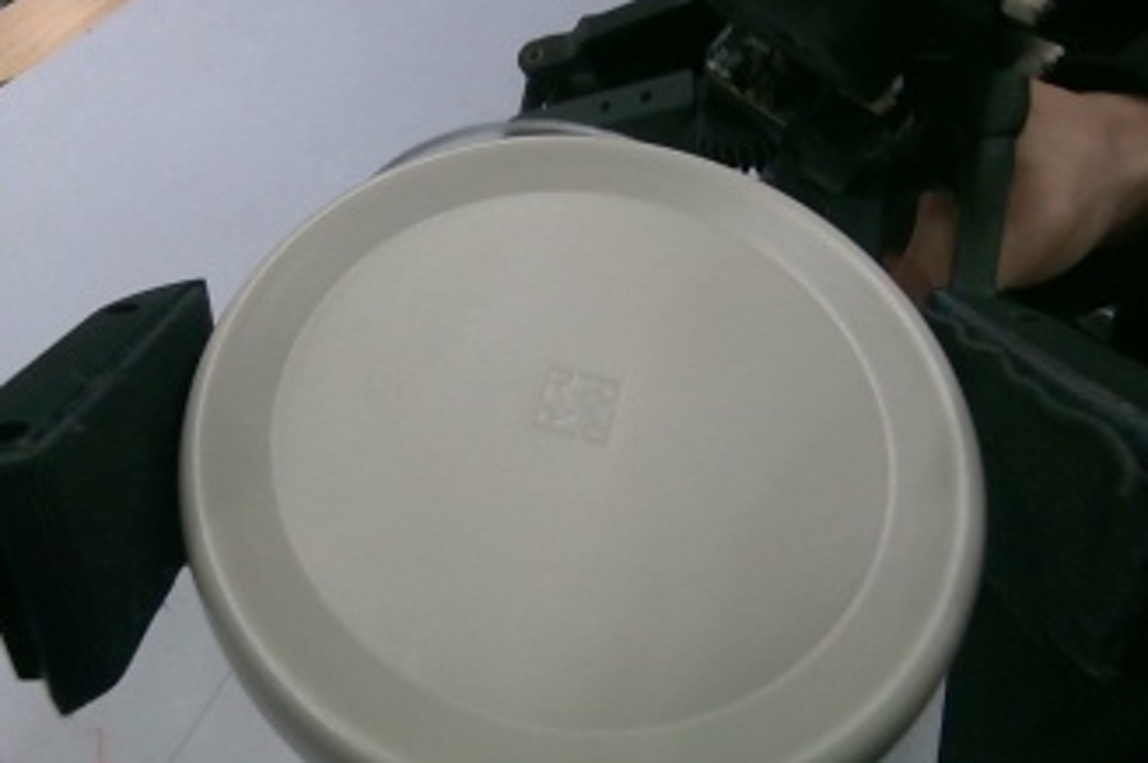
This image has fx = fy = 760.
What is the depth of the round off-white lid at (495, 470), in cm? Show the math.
Real size ≈ 7.7 cm
Opposite edges: (183, 470), (978, 470)
Size in pixels = 978 - 183 = 795 px
Distance = focal length · real size / size in pixels = 760 · 7.7 / 795 = 7.4 cm
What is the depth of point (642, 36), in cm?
18.6
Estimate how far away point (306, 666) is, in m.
0.06
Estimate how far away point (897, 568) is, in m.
0.07
